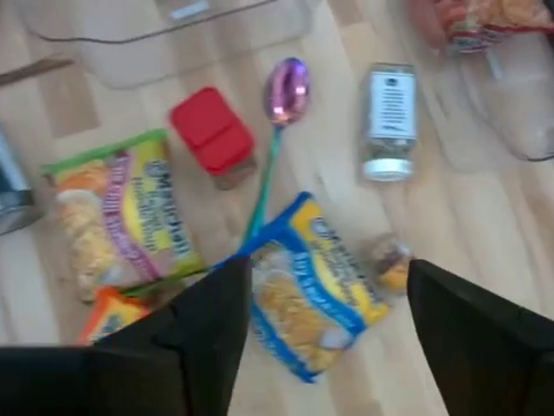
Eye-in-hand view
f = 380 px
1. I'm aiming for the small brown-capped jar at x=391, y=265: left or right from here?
right
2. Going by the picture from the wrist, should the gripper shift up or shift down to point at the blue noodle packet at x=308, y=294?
down
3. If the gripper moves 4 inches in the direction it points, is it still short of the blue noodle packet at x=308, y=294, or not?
yes
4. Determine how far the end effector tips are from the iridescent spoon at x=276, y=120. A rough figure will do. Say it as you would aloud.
eleven inches
